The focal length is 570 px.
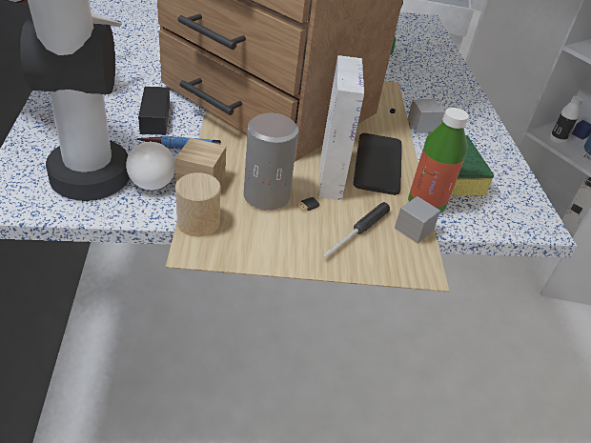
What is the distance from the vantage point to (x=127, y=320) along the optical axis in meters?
1.508

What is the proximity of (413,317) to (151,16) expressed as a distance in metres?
1.034

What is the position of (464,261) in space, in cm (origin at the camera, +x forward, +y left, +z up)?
(181.6, -53.4, -12.6)

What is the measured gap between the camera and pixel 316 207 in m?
0.815

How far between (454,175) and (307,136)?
231mm

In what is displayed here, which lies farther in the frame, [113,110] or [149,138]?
[113,110]

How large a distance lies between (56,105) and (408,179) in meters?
0.511

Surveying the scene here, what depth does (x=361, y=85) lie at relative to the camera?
734 millimetres

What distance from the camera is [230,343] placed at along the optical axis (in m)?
1.490

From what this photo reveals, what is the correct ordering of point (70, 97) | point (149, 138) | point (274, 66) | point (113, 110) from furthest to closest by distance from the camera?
point (113, 110) → point (149, 138) → point (274, 66) → point (70, 97)

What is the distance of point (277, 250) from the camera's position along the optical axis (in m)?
0.747

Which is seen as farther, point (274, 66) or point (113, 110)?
point (113, 110)

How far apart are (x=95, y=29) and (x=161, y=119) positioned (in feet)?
0.777

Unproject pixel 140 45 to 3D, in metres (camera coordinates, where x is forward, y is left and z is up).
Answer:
(1.136, 0.306, 0.349)

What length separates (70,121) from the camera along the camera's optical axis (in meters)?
0.719

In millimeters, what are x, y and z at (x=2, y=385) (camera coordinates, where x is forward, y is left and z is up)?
(1057, 540, -302)

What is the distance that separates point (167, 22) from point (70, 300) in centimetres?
86.7

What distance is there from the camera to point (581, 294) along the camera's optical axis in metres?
1.708

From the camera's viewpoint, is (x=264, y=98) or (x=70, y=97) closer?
(x=70, y=97)

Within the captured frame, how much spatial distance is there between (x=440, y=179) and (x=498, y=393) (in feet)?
2.928

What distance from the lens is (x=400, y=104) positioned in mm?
1067

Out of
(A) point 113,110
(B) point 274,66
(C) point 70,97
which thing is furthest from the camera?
(A) point 113,110

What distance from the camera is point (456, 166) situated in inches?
30.74
